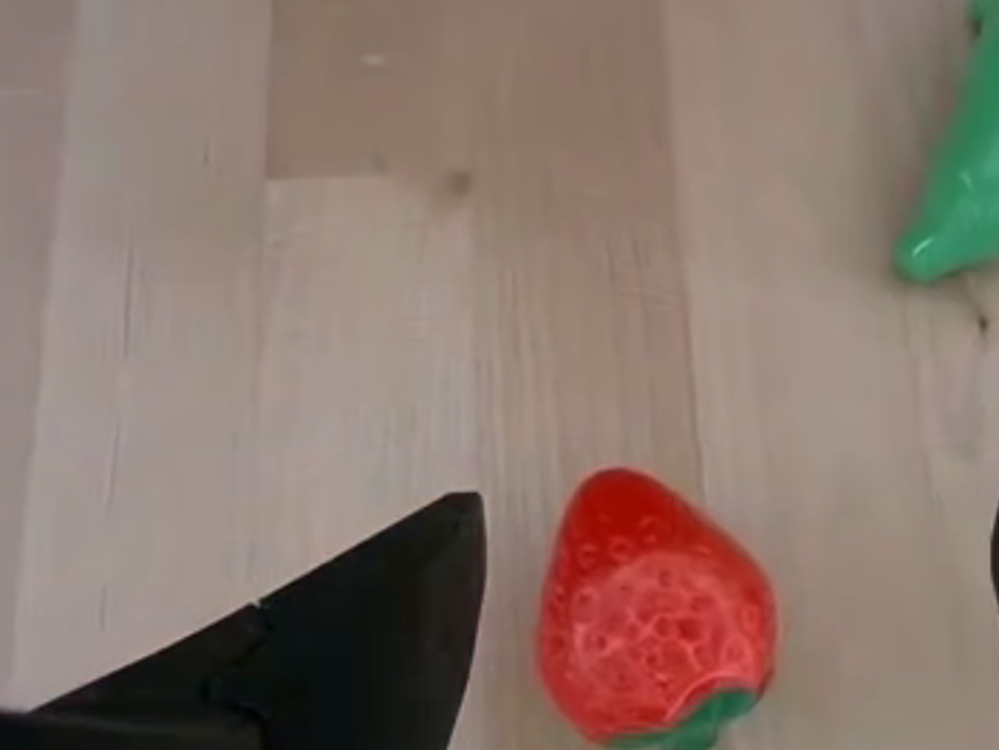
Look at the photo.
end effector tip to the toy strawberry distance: 4.0 cm
